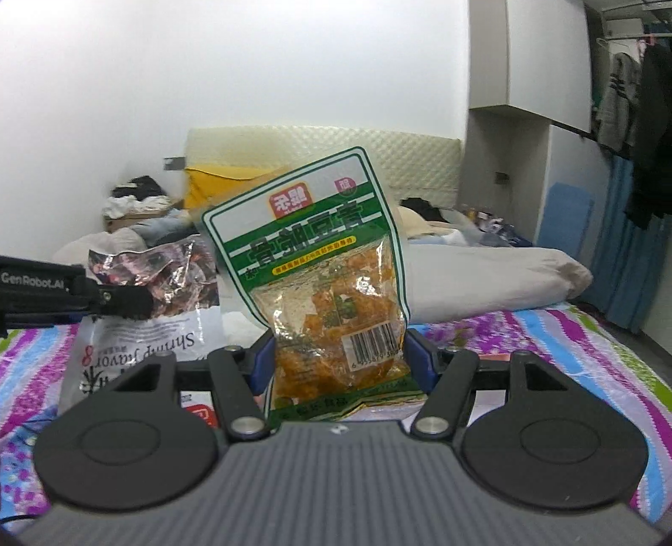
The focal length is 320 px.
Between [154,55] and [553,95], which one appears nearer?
[553,95]

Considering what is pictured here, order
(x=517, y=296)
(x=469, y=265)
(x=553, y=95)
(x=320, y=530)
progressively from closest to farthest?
(x=320, y=530)
(x=517, y=296)
(x=469, y=265)
(x=553, y=95)

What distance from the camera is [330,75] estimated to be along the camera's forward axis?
175.6 centimetres

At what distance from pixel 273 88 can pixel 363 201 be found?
202.5 cm

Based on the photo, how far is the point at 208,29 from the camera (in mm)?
1559

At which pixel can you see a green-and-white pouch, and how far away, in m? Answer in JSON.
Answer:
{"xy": [327, 294], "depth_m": 0.142}

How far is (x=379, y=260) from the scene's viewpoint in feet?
0.494

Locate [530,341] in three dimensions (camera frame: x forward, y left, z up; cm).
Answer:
(65.9, -47.6, -17.2)

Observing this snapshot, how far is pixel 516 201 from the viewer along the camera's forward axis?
1.899 m

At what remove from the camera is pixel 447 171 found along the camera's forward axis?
194.8 cm

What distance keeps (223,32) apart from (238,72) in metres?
0.355

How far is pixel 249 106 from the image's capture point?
70.81 inches

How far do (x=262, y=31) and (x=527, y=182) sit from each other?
2.045 metres

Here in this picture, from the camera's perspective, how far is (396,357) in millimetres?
132

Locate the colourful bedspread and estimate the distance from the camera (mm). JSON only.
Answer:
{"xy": [527, 337], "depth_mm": 678}

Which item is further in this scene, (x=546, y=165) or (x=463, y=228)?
(x=546, y=165)

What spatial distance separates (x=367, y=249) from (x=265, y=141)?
1902 millimetres

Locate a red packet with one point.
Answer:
(203,412)

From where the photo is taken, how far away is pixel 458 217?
63.17 inches

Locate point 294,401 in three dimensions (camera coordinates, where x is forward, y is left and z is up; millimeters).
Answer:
(128, 18, -56)
